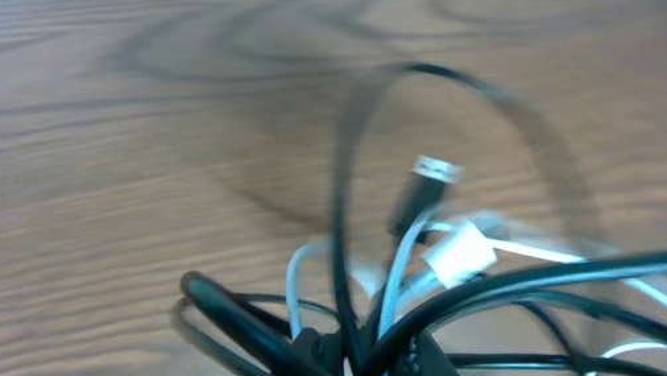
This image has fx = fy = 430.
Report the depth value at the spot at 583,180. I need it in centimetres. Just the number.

37.2

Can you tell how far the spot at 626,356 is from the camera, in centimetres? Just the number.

33.6

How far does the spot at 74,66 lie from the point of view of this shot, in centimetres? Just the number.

38.3

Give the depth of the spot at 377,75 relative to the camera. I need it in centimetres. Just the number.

39.0

